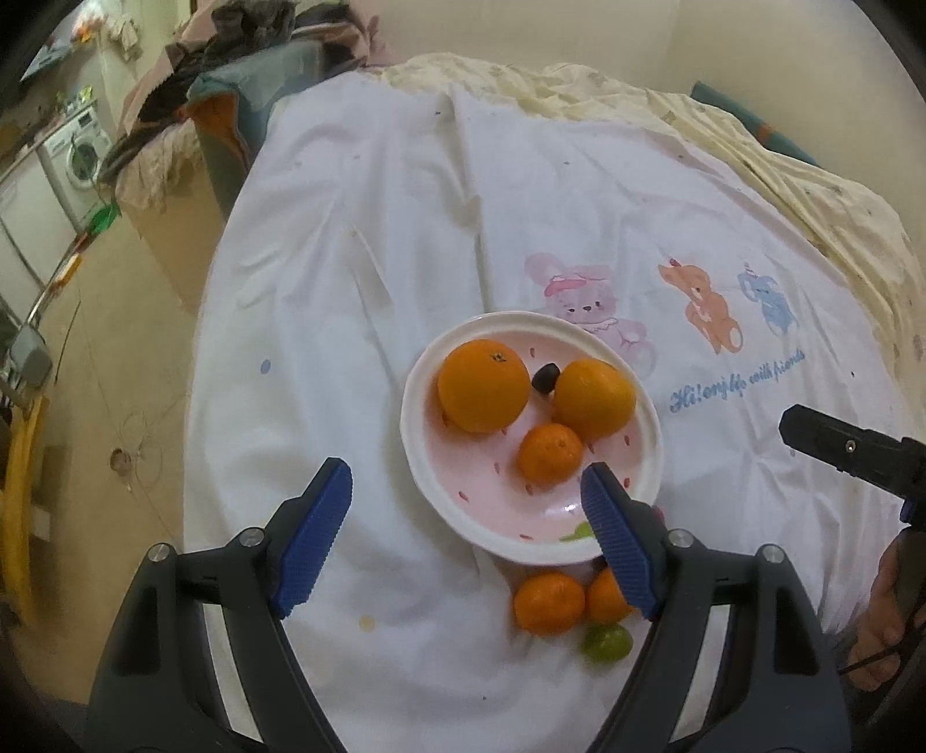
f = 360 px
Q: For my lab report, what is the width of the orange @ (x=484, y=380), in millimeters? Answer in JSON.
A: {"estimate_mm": 61}
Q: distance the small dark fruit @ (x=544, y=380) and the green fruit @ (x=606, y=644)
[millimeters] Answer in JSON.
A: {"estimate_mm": 201}
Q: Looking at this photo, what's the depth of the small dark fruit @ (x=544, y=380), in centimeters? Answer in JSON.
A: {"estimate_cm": 27.4}
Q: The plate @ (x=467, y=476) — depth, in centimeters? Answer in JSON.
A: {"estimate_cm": 23.1}
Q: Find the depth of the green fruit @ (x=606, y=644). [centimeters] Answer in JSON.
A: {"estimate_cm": 16.4}
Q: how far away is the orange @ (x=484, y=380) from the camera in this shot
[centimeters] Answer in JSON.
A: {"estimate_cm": 22.1}
